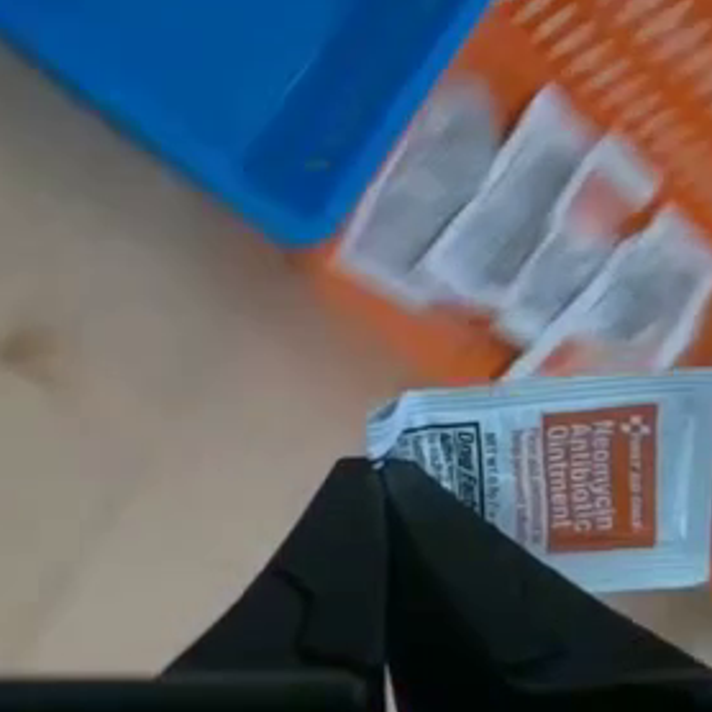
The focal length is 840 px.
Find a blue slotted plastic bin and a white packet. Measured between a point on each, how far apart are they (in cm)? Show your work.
Blue slotted plastic bin: pixel (252, 24), depth ≈ 20.7 cm
White packet: pixel (475, 262), depth ≈ 22.3 cm
Difference in the image plane ≈ 8.2 cm
Depth difference = 22.3 − 20.7 = 1.6 cm
Total distance = √(difference in the image plane² + depth difference²) = √(8.2² + 1.6²) = 8.4 cm
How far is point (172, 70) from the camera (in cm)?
20.2
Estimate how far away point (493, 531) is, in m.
0.082
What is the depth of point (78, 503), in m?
0.209
